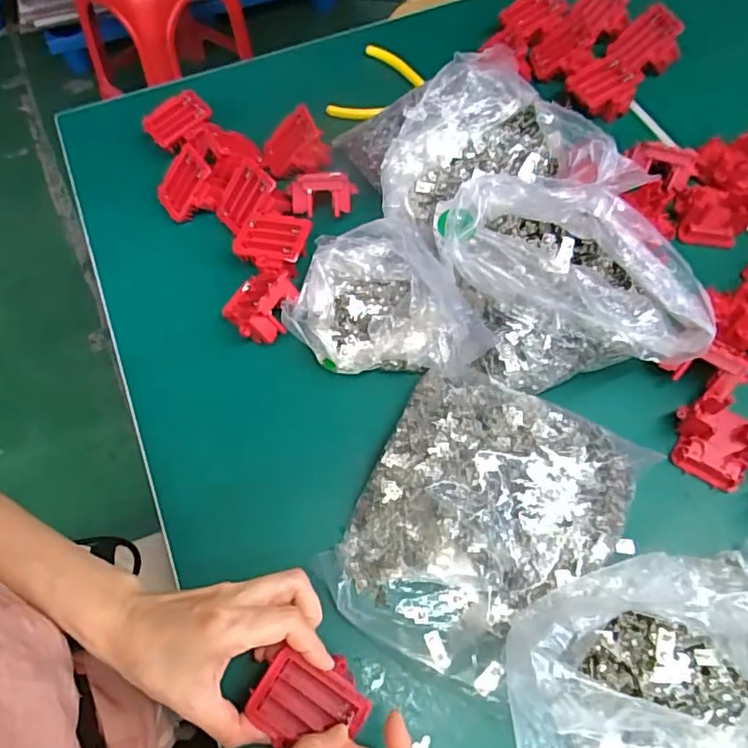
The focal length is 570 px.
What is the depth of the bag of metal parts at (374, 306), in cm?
46.9
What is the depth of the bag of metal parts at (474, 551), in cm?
40.8
